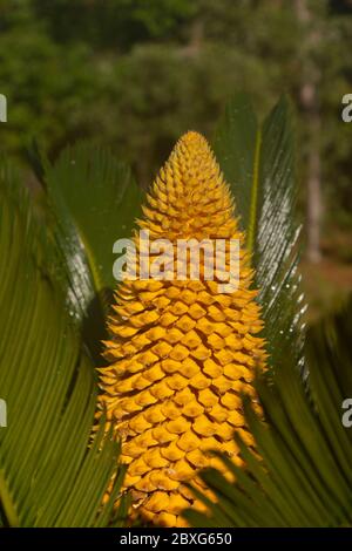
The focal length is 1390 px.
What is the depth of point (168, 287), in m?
1.45
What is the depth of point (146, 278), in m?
1.45
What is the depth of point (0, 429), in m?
1.38
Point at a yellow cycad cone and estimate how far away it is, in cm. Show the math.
Pixel: (181, 347)
Endpoints: (163, 523), (198, 136)
Size in pixels = sqrt((198 - 163)^2 + (523 - 136)^2) = 389 px
Physical size: about 40.0 cm
Distance from the camera = focal length * physical size / size in pixels = 1390 * 40.0 / 389 = 142.9 cm
